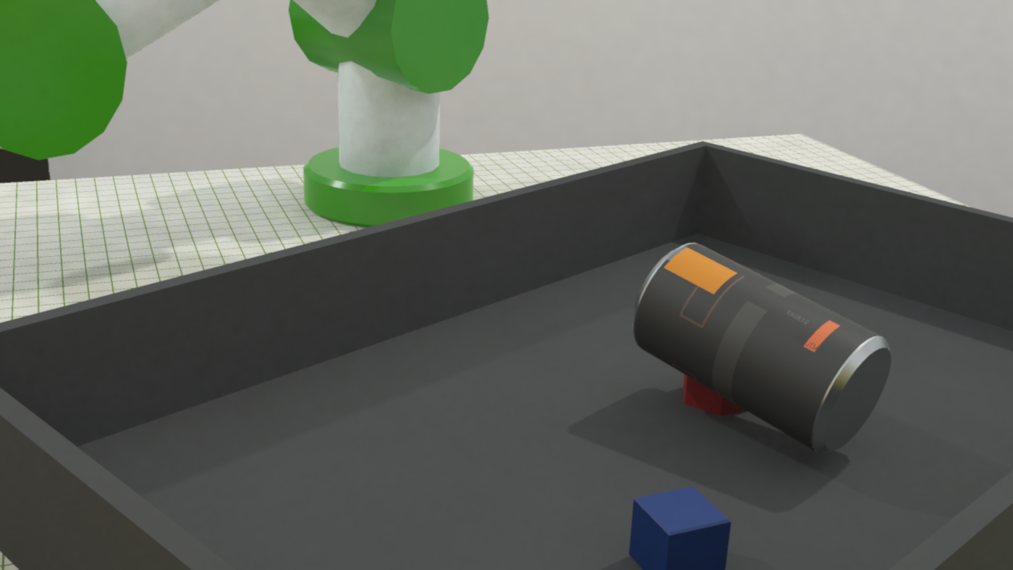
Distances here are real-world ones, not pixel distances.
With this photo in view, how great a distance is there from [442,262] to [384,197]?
0.195 meters

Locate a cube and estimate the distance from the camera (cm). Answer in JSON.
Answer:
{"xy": [679, 532], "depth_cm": 49.5}

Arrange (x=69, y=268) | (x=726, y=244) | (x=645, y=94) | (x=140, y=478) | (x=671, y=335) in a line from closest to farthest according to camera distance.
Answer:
(x=140, y=478) < (x=671, y=335) < (x=69, y=268) < (x=726, y=244) < (x=645, y=94)

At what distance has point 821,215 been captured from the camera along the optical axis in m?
0.869

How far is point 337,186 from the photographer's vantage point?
94.0cm

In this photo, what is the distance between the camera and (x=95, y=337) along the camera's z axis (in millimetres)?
593

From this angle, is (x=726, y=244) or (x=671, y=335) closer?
(x=671, y=335)

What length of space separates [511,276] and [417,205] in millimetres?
165

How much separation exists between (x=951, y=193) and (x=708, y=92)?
91.9 centimetres

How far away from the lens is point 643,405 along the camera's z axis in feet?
2.191

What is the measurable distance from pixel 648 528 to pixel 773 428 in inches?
6.46

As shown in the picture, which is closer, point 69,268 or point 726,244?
point 69,268

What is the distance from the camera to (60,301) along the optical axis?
0.784 metres

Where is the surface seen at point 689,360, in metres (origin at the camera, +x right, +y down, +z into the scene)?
(0.095, 0.039, 0.620)

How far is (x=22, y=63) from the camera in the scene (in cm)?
71.2

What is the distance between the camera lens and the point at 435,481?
583 mm

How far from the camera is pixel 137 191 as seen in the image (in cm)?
101.5

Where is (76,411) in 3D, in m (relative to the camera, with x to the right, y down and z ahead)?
(-0.215, 0.064, 0.597)
